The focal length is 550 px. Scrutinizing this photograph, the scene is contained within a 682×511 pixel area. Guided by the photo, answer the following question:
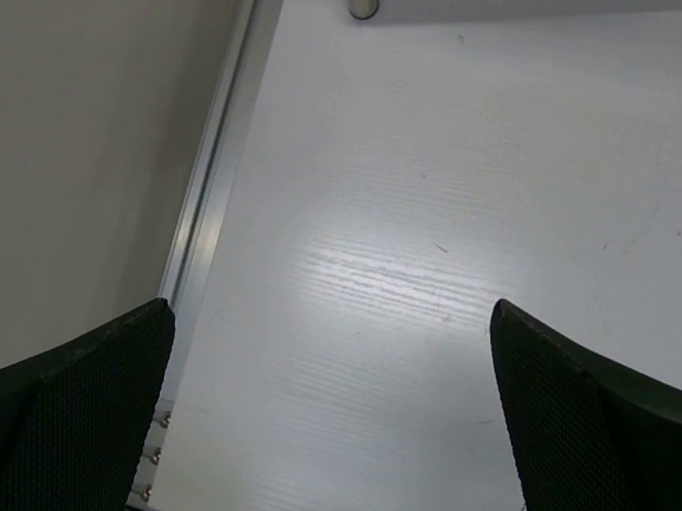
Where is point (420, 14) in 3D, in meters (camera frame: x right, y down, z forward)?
(0.066, -0.201, 0.449)

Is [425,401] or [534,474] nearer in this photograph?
[534,474]

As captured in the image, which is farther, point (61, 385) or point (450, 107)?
point (450, 107)

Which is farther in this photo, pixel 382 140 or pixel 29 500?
pixel 382 140

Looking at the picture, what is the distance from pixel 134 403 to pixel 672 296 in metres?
0.38

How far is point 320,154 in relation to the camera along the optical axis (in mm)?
446

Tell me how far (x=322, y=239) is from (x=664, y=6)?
32.1cm

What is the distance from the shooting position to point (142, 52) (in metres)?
0.44

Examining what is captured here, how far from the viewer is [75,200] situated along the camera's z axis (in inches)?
16.74

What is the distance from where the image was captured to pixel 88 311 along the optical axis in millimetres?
460

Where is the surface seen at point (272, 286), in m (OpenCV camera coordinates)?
(-0.054, 0.025, 0.436)

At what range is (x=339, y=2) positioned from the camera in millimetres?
464

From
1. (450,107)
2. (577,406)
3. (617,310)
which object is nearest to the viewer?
(577,406)

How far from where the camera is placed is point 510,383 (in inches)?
4.87

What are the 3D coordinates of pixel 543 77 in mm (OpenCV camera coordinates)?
(159, -140, 420)

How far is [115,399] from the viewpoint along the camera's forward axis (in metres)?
0.12

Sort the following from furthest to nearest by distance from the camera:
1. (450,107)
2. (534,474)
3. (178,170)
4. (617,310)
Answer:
(178,170) → (450,107) → (617,310) → (534,474)

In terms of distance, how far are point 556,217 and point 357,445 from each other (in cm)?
22.4

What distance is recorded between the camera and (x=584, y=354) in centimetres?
10.0

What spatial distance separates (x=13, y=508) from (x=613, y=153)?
1.386 ft

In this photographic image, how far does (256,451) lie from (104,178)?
0.25m

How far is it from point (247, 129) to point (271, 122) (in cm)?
2.2

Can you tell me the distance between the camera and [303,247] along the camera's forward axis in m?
0.44
